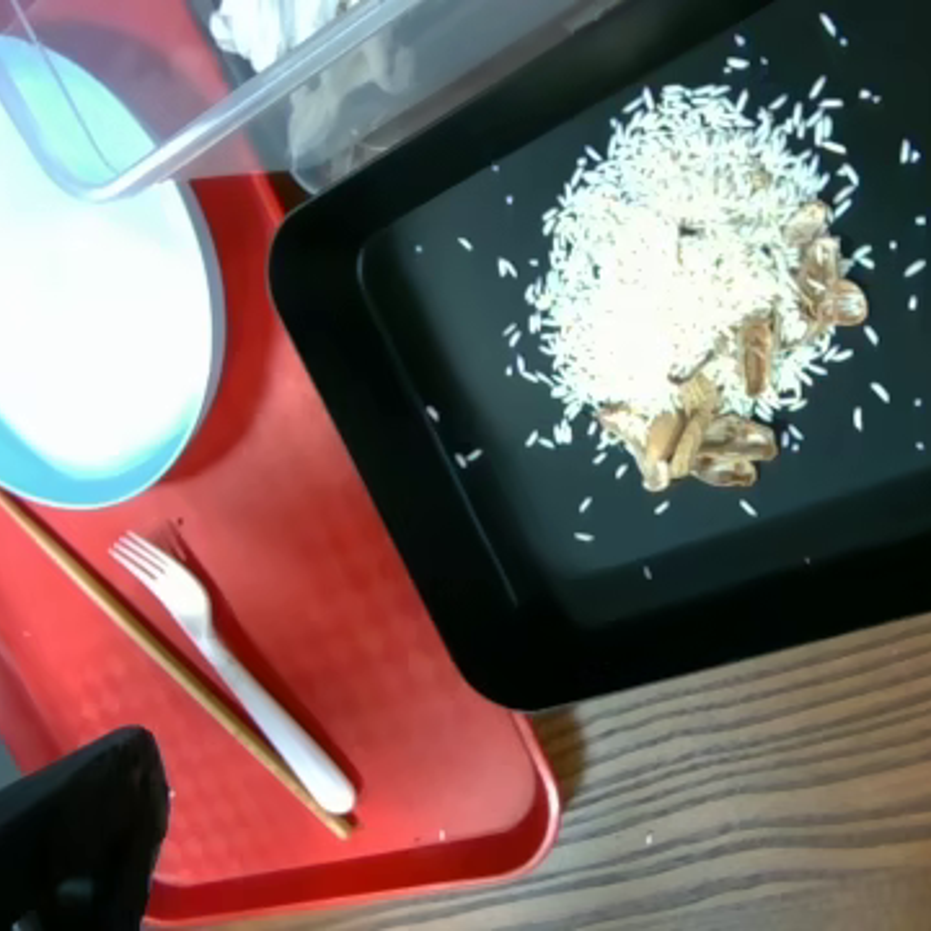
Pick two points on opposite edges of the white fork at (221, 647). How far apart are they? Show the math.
Physical span ~ 16.1 cm
Edge pixels: (127, 533), (352, 807)
Span in pixels = sqrt((352 - 127)**2 + (807 - 533)**2) = 355 px
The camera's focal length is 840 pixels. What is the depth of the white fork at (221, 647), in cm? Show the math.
Distance from the camera = focal length * physical span / span in pixels = 840 * 16.1 / 355 = 38.1 cm
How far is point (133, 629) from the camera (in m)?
0.39
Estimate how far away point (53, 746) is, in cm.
44.6
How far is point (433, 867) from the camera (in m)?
0.37
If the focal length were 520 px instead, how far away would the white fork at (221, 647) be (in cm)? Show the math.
Distance from the camera = focal length * physical span / span in pixels = 520 * 16.1 / 355 = 23.6 cm
